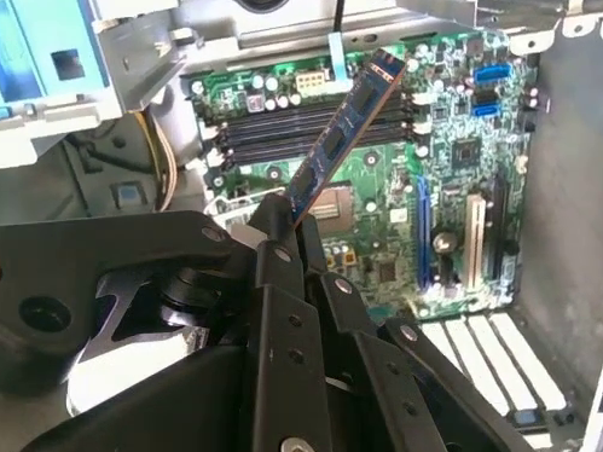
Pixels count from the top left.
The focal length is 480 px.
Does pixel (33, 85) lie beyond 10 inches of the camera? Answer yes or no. No.
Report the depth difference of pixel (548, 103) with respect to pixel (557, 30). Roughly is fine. by 6 inches
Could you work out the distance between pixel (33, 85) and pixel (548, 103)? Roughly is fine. ~13 inches
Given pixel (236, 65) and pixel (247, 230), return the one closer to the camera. That's pixel (247, 230).
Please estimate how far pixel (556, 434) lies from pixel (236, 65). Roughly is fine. It's about 13 inches.
